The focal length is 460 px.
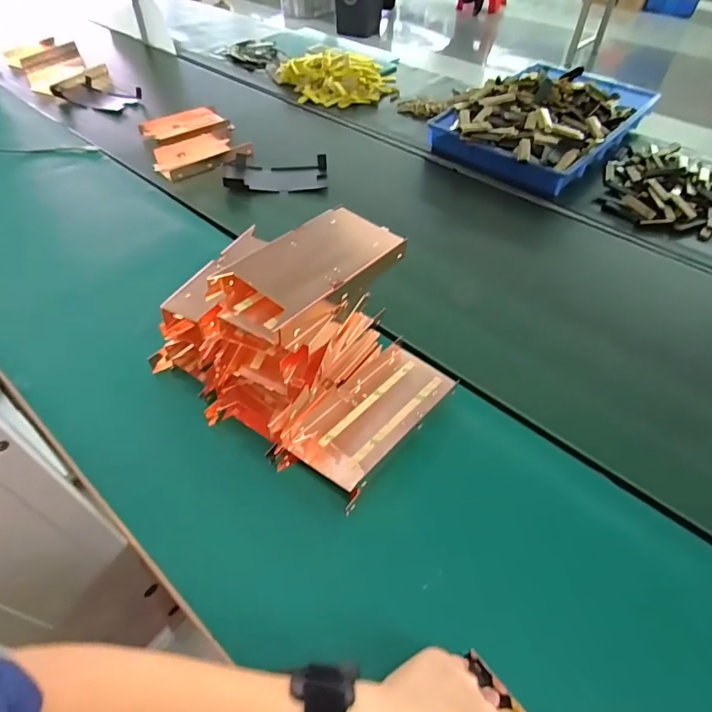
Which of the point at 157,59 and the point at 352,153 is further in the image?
the point at 157,59

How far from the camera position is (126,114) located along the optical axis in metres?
0.965

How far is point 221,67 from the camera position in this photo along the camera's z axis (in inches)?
43.69

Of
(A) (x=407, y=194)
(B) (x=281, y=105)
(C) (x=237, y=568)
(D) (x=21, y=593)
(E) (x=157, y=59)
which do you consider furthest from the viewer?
(E) (x=157, y=59)

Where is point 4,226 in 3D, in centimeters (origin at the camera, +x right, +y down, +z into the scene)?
(-49.0, -18.0, 64.3)

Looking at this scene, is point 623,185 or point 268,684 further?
point 623,185

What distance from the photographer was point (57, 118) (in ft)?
3.272

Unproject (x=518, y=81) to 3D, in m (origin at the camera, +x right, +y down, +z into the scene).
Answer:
(0.298, -0.503, 0.848)

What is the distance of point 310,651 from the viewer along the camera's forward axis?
0.383 m

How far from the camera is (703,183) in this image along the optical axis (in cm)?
72.7

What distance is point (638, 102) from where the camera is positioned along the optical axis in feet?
2.799

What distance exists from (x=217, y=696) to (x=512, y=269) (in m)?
0.681

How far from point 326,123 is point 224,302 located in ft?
2.353

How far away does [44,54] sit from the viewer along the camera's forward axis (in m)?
1.108

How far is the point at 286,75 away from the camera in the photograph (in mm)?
1036

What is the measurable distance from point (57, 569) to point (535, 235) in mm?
740

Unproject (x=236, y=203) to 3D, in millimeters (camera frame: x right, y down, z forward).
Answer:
(-198, -253, 767)

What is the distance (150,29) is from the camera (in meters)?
1.155

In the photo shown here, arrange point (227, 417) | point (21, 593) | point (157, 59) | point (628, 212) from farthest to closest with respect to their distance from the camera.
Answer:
1. point (157, 59)
2. point (628, 212)
3. point (227, 417)
4. point (21, 593)

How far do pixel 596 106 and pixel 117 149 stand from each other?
0.897m

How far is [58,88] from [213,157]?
17.43 inches

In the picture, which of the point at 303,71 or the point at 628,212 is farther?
the point at 303,71

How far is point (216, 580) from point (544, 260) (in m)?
0.651
